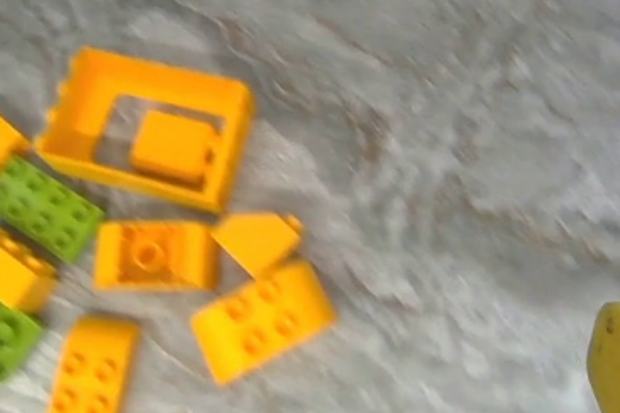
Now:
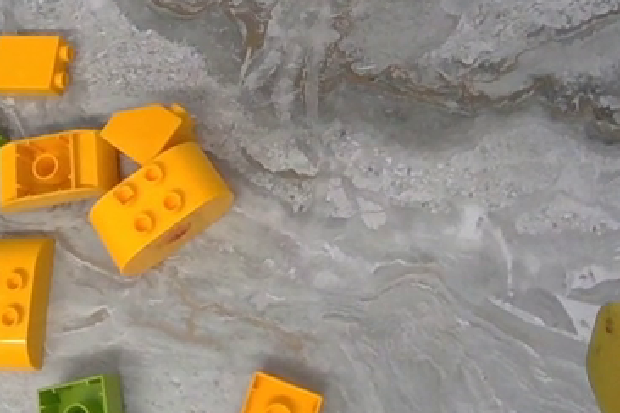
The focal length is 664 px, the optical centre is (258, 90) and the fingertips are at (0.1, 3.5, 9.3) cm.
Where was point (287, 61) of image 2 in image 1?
[403, 182]
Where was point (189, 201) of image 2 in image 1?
[301, 329]
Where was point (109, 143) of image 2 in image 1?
[218, 244]
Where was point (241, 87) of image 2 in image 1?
[352, 200]
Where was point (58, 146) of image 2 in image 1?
[164, 235]
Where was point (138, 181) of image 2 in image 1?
[250, 298]
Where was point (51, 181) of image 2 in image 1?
[151, 270]
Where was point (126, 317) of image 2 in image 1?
out of view
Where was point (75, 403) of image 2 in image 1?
out of view
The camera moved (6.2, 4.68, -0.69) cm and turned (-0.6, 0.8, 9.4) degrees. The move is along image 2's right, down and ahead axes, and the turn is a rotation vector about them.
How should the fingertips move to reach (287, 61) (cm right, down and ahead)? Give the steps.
In image 1: (403, 182)
Lens distortion: small
Without the rotation = (403, 182) rotated by (0.6, -0.8, -9.4) degrees = (406, 151)
Disparity in x = 406 - 287 = 119 px
Pixels from centre = 406 - 258 = 148 px
Depth = (focal length * move right - pixels from centre * move ahead) / disparity = (664 * 6.2 - 148 * (-0.69)) / 119 = (4116.8 - (-102.12)) / 119 = 4218.92 / 119 = 35.5 cm
Right of the camera = (x - centre x) * depth / focal length = (287 - 258) * 35.5 / 664 = 1.6 cm
Down from the camera = (y - centre y) * depth / focal length = (61 - 90) * 35.5 / 664 = -1.6 cm
From the fingertips = (right, down, depth) - fingertips = (1.6, -1.6, 35.5) - (0.1, 3.5, 9.3) = (1.5, -5.1, 26.2) cm
Is that point where the fingertips would close? no
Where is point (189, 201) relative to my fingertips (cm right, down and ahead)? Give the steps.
In image 1: (301, 329)
Lens distortion: small
Without the rotation = (301, 329) rotated by (0.6, -0.8, -9.4) degrees = (329, 312)
Disparity in x = 329 - 189 = 140 px
Pixels from centre = 329 - 258 = 71 px
Depth = (focal length * move right - pixels from centre * move ahead) / disparity = (664 * 6.2 - 71 * (-0.69)) / 140 = (4116.8 - (-48.99)) / 140 = 4165.79 / 140 = 29.8 cm
Right of the camera = (x - centre x) * depth / focal length = (189 - 258) * 29.8 / 664 = -3.1 cm
Down from the camera = (y - centre y) * depth / focal length = (201 - 90) * 29.8 / 664 = 5.0 cm
From the fingertips = (right, down, depth) - fingertips = (-3.1, 5.0, 29.8) - (0.1, 3.5, 9.3) = (-3.2, 1.5, 20.5) cm
Is that point where the fingertips would close? no
